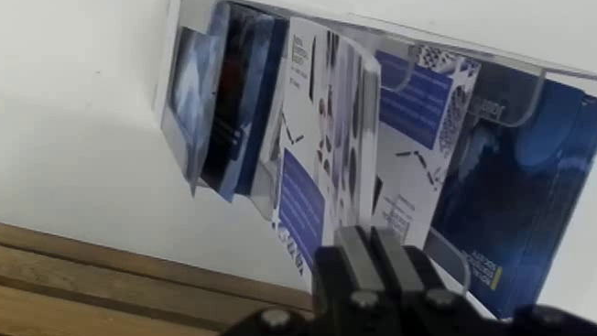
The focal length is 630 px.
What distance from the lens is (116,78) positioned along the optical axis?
48.7cm

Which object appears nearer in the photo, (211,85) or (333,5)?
(211,85)

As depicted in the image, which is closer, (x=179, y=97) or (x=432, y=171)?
(x=432, y=171)

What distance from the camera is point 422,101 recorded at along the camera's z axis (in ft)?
1.078

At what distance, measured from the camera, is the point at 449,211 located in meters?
0.315

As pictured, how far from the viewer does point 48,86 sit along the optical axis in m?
0.482

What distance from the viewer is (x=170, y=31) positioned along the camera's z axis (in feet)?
1.526

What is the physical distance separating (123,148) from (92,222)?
72 mm

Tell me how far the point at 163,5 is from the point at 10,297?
241 millimetres

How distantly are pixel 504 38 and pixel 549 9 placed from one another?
40 mm

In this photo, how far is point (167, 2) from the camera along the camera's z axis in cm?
47.5

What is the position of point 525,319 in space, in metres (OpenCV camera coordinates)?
(0.044, 0.030, 0.126)

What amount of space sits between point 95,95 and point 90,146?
0.042m

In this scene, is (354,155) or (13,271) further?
(13,271)

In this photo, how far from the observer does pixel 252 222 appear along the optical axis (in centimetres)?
54.0

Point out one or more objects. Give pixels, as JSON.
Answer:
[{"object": "paper", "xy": [302, 196]}]

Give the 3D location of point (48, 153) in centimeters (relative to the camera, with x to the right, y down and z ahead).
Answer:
(-20.5, -1.2, 49.9)

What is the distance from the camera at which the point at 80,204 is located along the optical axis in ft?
1.691
